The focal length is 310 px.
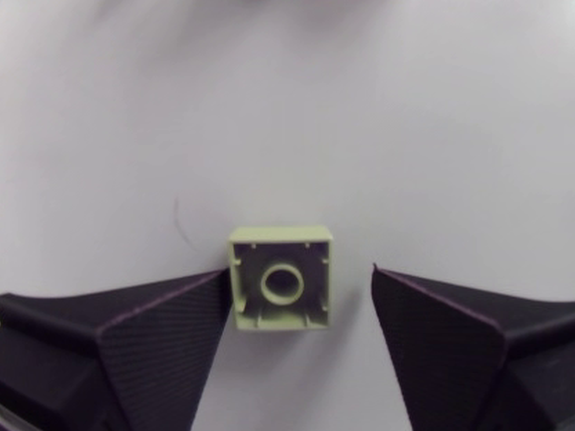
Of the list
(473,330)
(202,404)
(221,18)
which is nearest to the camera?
(473,330)

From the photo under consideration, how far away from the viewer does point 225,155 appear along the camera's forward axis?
112 millimetres

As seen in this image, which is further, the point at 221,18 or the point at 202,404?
the point at 202,404

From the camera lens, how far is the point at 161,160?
11.2cm

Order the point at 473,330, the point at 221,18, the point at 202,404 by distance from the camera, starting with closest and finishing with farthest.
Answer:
the point at 473,330, the point at 221,18, the point at 202,404

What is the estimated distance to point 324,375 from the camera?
0.408 feet

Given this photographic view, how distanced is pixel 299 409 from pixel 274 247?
9.0 centimetres

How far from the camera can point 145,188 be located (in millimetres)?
113

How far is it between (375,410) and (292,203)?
110 mm

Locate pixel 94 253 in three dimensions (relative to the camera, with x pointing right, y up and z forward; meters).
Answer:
(-0.084, -0.018, 0.118)

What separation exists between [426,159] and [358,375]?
0.317ft

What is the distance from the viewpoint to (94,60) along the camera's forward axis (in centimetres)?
10.6

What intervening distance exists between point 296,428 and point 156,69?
0.174 metres

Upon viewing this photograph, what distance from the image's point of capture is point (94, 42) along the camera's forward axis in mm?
105

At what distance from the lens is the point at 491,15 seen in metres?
0.101

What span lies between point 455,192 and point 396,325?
6.2 cm

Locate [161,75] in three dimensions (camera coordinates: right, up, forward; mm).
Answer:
(-50, 54, 107)

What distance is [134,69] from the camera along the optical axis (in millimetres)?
107

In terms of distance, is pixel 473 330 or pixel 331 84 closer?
pixel 473 330

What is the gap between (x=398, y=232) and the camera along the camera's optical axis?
4.54 inches

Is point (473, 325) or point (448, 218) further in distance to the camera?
point (448, 218)

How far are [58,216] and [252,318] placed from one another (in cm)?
10.0

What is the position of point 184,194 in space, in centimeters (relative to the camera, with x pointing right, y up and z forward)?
(-3.9, 0.8, 11.4)
